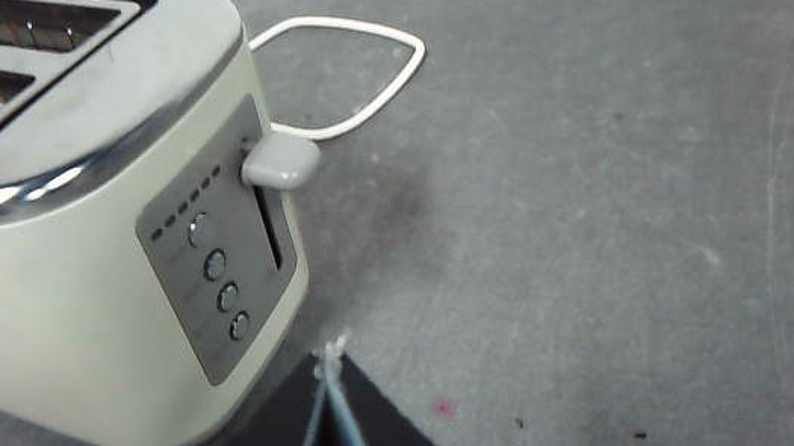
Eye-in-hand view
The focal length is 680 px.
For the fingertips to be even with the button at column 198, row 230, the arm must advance 135 mm.
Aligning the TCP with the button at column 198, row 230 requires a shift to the left.
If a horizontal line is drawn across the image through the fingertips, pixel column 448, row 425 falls below it.
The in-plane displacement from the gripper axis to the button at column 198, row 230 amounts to 55 mm left and 23 mm down.
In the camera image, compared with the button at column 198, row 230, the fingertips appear lower.
